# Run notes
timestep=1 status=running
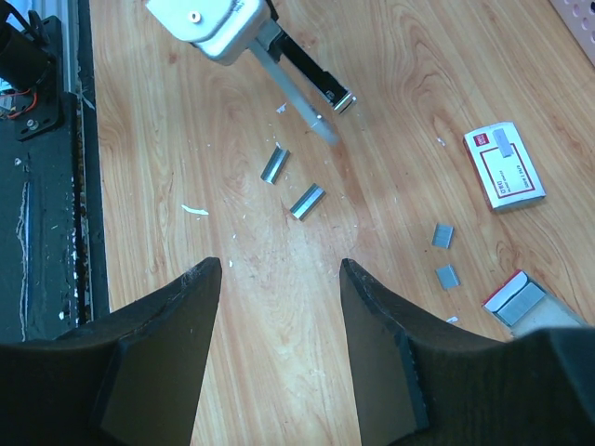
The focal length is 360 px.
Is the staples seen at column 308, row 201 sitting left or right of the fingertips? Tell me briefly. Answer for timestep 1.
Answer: Confirmed: right.
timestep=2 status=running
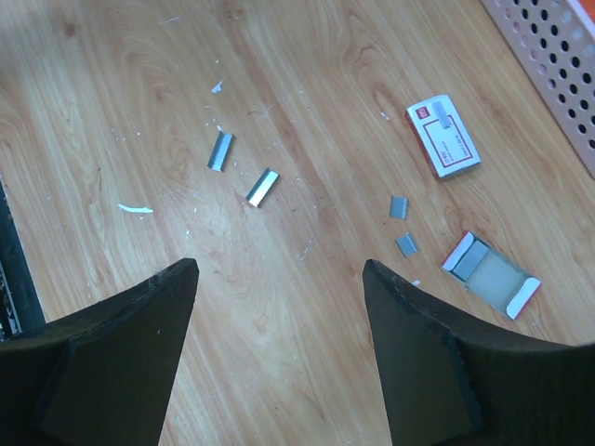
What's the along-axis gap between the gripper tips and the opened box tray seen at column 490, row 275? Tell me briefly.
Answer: Still 3.0 in.
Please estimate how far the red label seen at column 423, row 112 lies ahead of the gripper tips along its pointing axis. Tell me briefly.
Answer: Approx. 7.6 in.
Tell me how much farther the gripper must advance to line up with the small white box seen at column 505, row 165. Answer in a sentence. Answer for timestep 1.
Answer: The small white box seen at column 505, row 165 is 5.3 in ahead.
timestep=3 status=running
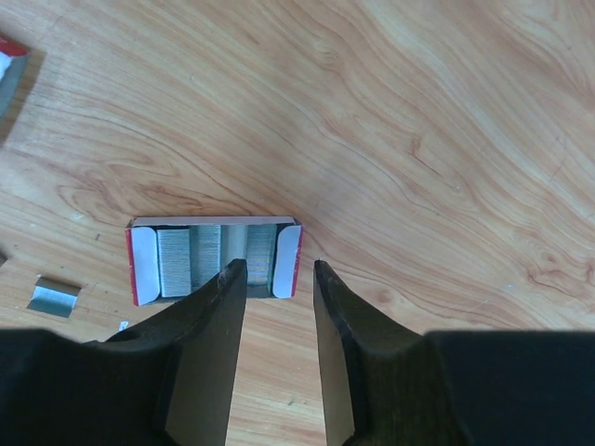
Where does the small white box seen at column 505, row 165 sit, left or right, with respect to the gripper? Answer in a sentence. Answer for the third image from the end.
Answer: The answer is right.
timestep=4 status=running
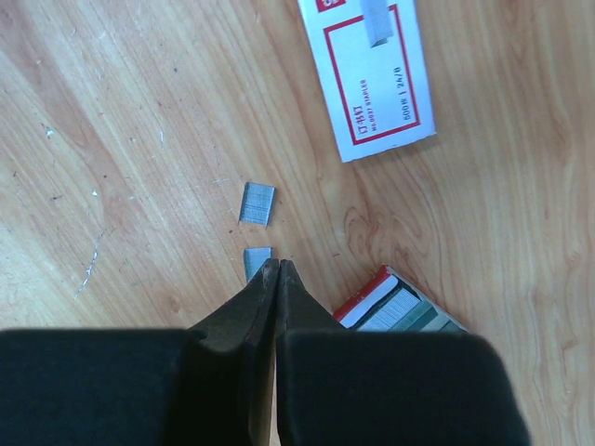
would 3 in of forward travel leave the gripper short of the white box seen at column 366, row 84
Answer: No
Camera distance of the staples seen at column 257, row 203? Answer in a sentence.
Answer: The staples seen at column 257, row 203 sit about 6.3 in away.
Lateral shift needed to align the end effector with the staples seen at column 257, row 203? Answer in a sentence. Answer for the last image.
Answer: It comes to 0.4 in to the left.
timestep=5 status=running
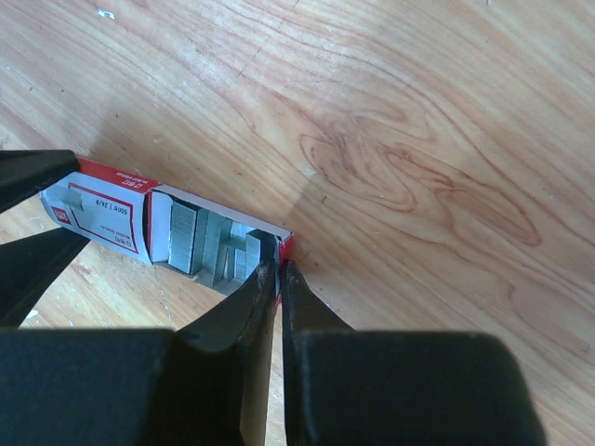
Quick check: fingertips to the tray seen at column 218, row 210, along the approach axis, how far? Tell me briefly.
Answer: 0.8 in in the pointing direction.
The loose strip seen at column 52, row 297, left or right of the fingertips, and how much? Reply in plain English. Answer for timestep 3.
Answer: 3.8 in to the left to line up with the loose strip seen at column 52, row 297.
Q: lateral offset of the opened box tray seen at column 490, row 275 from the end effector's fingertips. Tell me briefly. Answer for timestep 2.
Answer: 6.6 in to the right or so.
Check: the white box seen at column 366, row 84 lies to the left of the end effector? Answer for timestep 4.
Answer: No
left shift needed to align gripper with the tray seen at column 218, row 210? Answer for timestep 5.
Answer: Yes
